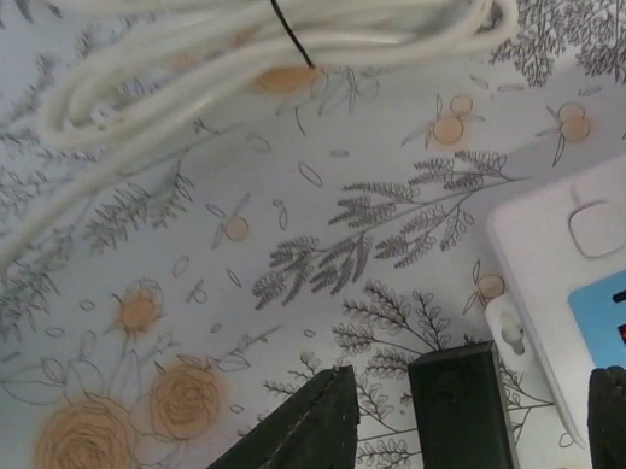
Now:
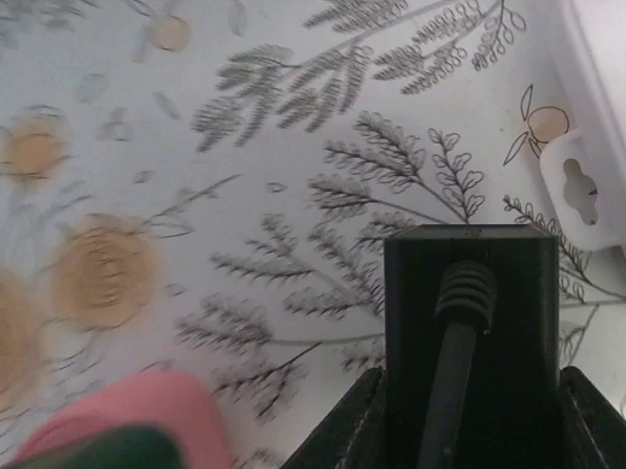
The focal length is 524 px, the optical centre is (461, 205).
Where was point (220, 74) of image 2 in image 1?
[271, 256]
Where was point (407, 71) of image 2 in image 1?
[397, 253]
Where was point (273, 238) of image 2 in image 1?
[307, 369]
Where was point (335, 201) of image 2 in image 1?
[350, 342]
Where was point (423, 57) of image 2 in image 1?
[408, 243]
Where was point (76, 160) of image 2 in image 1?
[168, 318]
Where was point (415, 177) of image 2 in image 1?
[404, 324]
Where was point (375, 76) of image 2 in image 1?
[376, 256]
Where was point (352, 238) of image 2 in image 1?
[362, 367]
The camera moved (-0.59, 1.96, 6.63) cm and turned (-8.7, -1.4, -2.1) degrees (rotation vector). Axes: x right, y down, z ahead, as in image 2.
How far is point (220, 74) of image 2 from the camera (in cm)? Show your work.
Same point in image 1: (271, 256)
Lens distortion: small
Corrected for the turn = (271, 256) rotated by (8.7, 1.4, 2.1) degrees = (286, 169)
Shift in y = 169 - 74 = 95 px
Pixels from centre = 169 - 205 = -36 px
Depth = (focal length * move down - pixels from centre * move ahead) / shift = (524 * 1.96 - (-36) * 6.63) / 95 = (1027.04 - (-238.68)) / 95 = 1265.72 / 95 = 13.3 cm
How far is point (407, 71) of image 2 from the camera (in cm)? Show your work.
Same point in image 1: (397, 253)
Lens distortion: small
Corrected for the turn = (397, 253) rotated by (8.7, 1.4, 2.1) degrees = (410, 171)
Shift in y = 171 - 71 = 100 px
Pixels from centre = 171 - 205 = -34 px
Depth = (focal length * move down - pixels from centre * move ahead) / shift = (524 * 1.96 - (-34) * 6.63) / 100 = (1027.04 - (-225.42)) / 100 = 1252.46 / 100 = 12.5 cm
